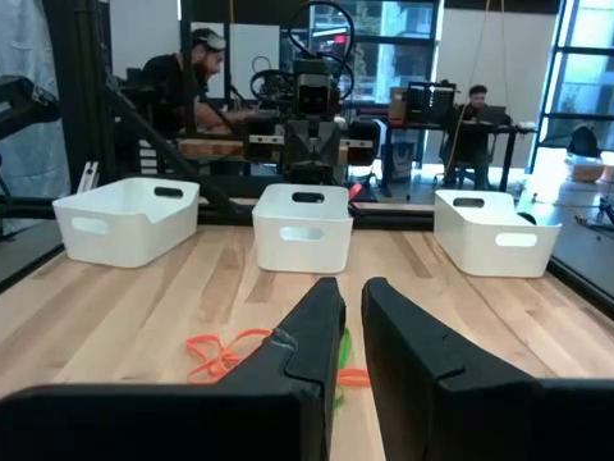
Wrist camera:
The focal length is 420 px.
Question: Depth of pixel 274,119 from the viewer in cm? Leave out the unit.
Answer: 58.4

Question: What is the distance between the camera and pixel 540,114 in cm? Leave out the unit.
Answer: 391.3

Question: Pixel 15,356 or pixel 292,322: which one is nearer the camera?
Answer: pixel 292,322

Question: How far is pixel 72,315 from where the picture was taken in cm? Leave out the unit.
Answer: 45.4

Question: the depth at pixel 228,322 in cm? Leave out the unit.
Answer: 45.0

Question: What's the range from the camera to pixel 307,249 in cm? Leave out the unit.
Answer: 55.9

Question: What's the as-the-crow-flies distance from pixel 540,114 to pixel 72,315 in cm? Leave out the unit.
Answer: 442.8

